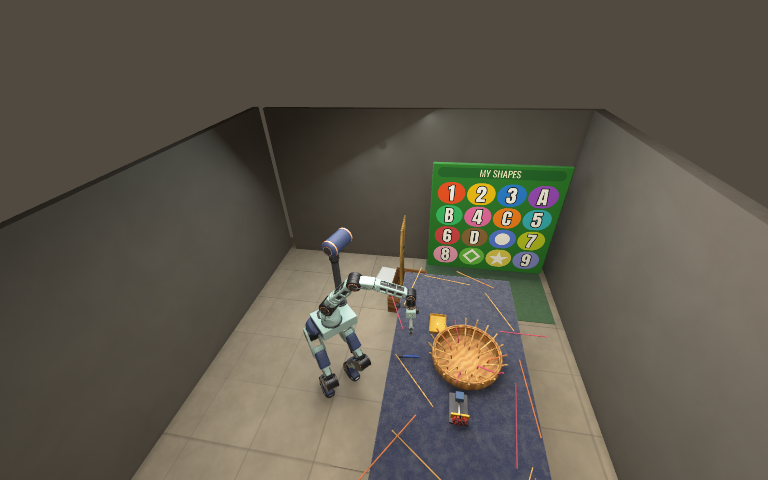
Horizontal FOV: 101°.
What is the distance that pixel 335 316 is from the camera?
2168 millimetres

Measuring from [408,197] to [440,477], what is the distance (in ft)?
8.758

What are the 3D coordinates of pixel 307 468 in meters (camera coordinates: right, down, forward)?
(-0.540, 1.614, 2.242)

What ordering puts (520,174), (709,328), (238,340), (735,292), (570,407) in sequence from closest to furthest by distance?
1. (735,292)
2. (709,328)
3. (570,407)
4. (520,174)
5. (238,340)

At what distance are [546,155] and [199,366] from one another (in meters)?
3.799

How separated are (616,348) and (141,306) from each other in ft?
10.996

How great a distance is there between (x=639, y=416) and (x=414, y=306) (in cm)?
155.3

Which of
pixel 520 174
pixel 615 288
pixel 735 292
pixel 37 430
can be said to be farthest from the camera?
pixel 520 174

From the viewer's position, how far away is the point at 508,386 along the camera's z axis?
1.960m

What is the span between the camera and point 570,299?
3.056 m

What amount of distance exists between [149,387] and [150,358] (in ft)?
0.708

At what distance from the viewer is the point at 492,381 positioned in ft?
6.301

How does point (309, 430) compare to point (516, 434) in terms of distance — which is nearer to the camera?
point (516, 434)

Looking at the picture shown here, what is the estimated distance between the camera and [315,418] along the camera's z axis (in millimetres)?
2522

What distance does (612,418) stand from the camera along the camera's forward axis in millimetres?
2242

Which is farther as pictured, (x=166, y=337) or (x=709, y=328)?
(x=166, y=337)

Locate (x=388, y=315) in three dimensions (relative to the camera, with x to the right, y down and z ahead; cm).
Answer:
(4.8, 80.2, 337.0)

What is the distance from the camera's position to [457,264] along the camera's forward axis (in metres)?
3.641

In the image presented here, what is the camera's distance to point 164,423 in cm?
247.5

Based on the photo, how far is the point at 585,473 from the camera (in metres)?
2.164

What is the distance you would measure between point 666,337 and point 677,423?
1.428 feet

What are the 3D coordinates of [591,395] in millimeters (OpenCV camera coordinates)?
(1664, 1247, 2545)
